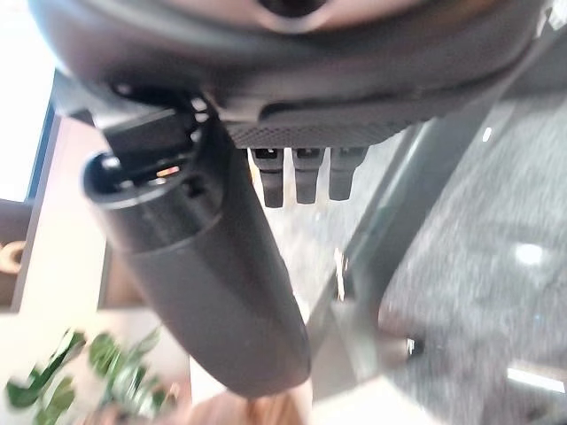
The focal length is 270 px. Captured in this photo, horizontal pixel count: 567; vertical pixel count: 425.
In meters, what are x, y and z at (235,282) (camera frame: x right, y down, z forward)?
(-0.012, 0.017, 0.070)

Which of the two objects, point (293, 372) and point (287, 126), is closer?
point (287, 126)

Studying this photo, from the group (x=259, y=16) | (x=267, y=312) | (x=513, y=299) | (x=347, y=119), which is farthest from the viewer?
(x=513, y=299)

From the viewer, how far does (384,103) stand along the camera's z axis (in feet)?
0.178

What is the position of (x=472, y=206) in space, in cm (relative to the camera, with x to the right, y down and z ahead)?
(36.9, -2.6, 51.7)

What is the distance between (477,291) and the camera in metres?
0.495

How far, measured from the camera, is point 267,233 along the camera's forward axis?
8.0 cm

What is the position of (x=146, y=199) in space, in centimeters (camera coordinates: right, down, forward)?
(-2.7, -0.4, 5.3)

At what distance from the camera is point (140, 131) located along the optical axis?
54 millimetres

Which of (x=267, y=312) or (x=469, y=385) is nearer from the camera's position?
(x=267, y=312)

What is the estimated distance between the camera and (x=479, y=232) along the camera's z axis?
50.4cm

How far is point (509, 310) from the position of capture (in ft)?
1.475

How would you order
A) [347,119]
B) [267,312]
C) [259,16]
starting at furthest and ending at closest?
1. [267,312]
2. [347,119]
3. [259,16]

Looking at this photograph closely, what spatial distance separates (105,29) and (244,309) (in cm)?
6.7

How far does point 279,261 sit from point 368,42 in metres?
0.061

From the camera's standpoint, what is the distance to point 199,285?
0.066m

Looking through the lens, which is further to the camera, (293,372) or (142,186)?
(293,372)

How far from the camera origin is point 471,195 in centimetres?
52.0

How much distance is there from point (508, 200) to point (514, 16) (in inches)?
22.03

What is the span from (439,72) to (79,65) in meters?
0.065

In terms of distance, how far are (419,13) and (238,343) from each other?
0.285ft

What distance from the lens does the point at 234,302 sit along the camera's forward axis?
0.073 meters

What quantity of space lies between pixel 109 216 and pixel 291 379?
0.286ft
